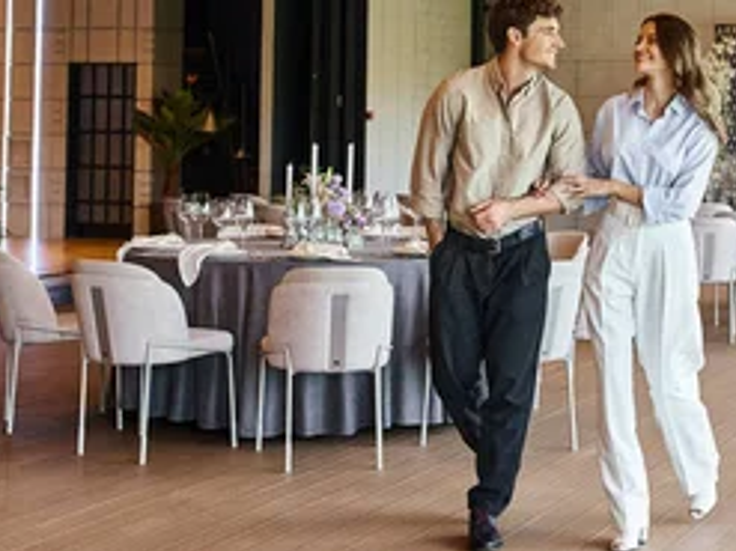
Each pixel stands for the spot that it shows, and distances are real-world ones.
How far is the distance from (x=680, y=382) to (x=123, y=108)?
1729cm

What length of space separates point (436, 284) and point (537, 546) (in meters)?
0.83

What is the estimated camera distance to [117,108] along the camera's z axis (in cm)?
2127

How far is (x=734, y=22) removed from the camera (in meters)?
20.1

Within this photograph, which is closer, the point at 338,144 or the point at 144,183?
the point at 338,144

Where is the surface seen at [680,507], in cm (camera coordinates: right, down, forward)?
(101, 75, 505)

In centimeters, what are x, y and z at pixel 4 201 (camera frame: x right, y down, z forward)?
(-440, -91, 1999)

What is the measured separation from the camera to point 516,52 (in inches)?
174

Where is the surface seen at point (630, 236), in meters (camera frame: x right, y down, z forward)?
(0.73, -0.11, 4.39)

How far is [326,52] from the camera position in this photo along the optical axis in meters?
15.4

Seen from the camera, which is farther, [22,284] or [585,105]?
[585,105]

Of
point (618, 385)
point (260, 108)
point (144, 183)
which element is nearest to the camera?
point (618, 385)

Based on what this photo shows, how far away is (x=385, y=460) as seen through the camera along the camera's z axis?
600 cm

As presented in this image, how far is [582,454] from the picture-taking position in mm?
6128

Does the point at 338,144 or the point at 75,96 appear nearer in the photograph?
the point at 338,144

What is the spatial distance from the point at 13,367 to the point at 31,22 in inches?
558

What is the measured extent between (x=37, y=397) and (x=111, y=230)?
45.7ft

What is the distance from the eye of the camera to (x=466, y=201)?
4.41m

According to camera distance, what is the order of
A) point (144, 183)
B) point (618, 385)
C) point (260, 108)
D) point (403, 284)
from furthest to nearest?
point (144, 183) > point (260, 108) > point (403, 284) > point (618, 385)

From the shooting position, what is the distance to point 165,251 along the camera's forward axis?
681cm

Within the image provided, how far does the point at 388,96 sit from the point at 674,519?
12408 mm

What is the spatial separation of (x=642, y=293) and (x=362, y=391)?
2.22 m

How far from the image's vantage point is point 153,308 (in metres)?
5.94
